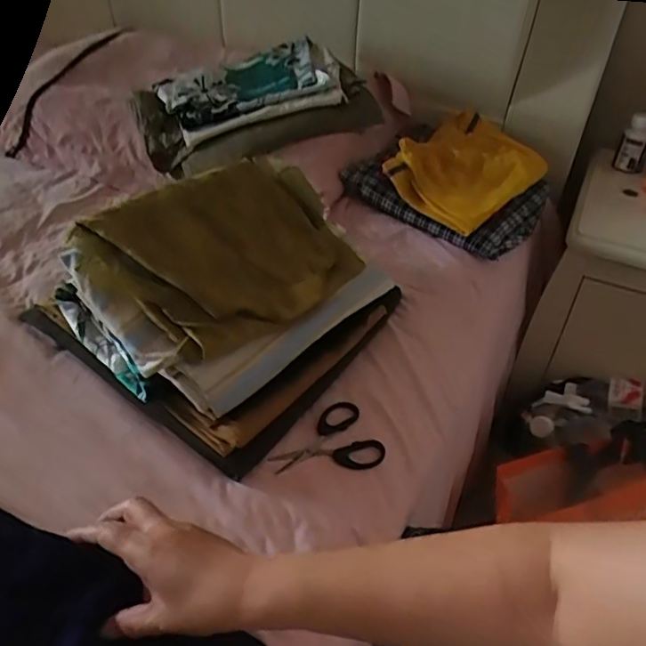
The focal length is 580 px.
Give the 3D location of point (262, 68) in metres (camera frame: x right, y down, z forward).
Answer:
(-0.083, -0.347, 0.796)

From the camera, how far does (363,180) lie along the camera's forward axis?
818mm

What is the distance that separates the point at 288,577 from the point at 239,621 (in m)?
0.042

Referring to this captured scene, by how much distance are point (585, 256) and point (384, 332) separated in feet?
1.199

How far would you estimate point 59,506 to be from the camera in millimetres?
468

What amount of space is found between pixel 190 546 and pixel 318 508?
0.482ft

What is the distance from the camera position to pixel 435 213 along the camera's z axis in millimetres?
804

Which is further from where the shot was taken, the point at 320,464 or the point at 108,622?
the point at 320,464

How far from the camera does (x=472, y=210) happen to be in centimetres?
93.2

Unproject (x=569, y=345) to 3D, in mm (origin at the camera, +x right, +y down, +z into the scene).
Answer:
(399, 37, 947)

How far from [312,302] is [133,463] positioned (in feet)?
0.720

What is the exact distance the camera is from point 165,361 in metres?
0.491

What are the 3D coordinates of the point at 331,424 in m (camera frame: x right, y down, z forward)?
(0.008, 0.099, 0.567)

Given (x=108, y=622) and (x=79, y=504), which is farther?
(x=79, y=504)

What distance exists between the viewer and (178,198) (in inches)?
22.03

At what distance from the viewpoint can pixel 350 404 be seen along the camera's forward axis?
1.921 ft

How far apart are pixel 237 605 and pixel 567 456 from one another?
0.526 metres

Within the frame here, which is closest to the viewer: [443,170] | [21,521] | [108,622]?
[108,622]

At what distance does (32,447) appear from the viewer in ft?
1.635

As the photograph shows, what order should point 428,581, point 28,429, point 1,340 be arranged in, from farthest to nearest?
point 1,340
point 28,429
point 428,581

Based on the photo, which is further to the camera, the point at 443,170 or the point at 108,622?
the point at 443,170

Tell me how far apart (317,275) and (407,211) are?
28.4cm

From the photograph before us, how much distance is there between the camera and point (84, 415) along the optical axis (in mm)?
529
